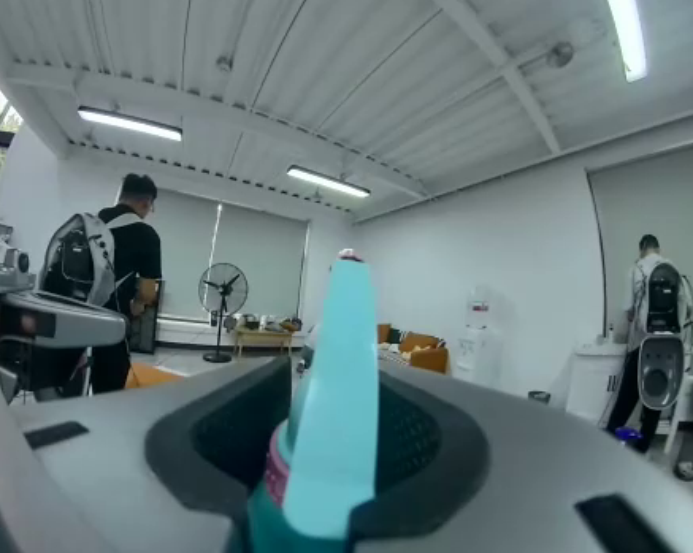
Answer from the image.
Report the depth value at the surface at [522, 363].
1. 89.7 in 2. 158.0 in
1.
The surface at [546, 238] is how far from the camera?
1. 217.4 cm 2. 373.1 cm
1.
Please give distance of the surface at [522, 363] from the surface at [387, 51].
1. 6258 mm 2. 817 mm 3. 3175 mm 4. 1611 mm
3.
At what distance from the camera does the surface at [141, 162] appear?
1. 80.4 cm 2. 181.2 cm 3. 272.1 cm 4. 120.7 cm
3.
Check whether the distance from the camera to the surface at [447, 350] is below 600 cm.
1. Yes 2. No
1.
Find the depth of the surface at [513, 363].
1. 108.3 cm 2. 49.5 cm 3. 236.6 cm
3.
